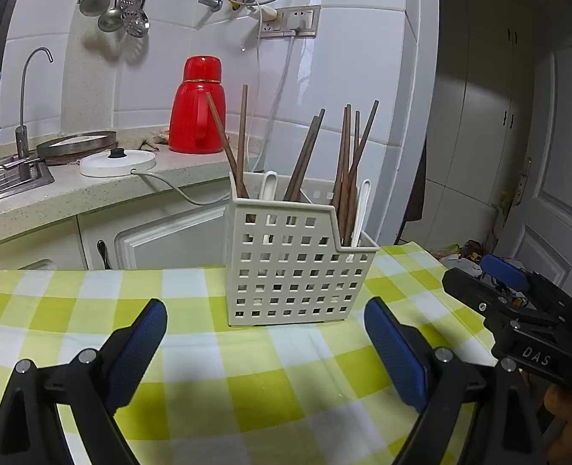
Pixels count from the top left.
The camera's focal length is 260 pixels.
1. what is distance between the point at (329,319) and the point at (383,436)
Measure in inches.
6.0 in
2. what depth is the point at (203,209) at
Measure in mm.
577 mm
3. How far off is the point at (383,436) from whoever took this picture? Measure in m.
0.167 m
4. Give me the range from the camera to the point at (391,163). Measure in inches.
22.8 in
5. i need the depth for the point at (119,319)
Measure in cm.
23.2 cm
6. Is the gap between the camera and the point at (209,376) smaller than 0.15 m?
No
